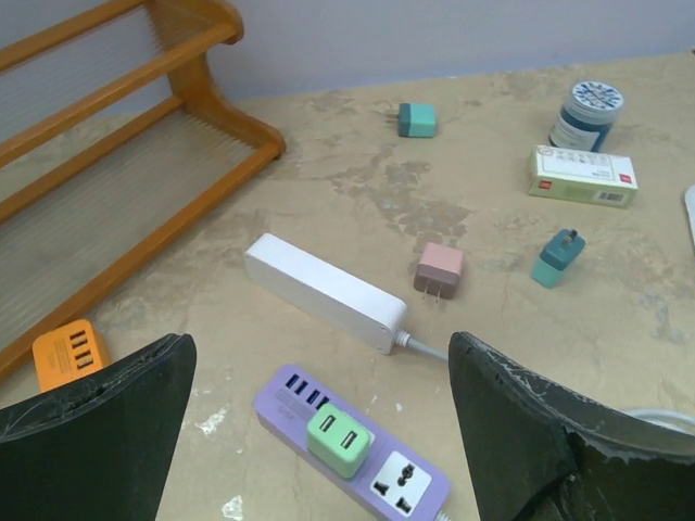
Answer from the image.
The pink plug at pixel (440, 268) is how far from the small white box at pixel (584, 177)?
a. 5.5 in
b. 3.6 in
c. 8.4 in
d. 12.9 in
c.
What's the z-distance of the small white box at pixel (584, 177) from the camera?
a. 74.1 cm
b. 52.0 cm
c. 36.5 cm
b.
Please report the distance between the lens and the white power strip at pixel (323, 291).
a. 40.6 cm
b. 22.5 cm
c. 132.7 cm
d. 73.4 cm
a.
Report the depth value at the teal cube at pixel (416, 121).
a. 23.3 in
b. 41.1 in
a.
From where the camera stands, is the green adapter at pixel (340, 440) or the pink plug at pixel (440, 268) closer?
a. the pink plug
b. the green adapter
b.
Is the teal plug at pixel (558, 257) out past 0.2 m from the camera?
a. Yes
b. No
a.
